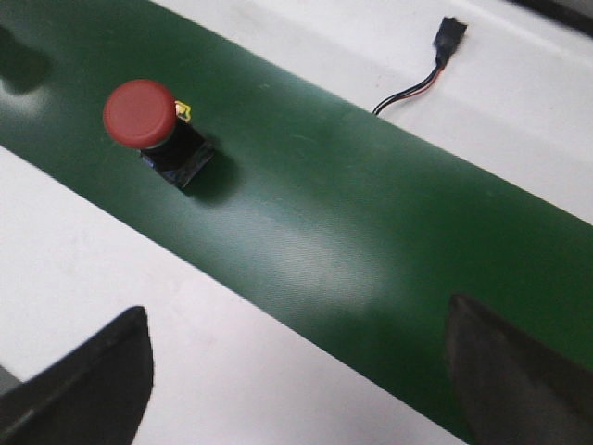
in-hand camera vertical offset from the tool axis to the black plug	Up 7.1 centimetres
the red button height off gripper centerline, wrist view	Up 3.9 centimetres
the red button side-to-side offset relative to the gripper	Left 7.6 centimetres
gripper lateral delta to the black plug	Right 11.8 centimetres
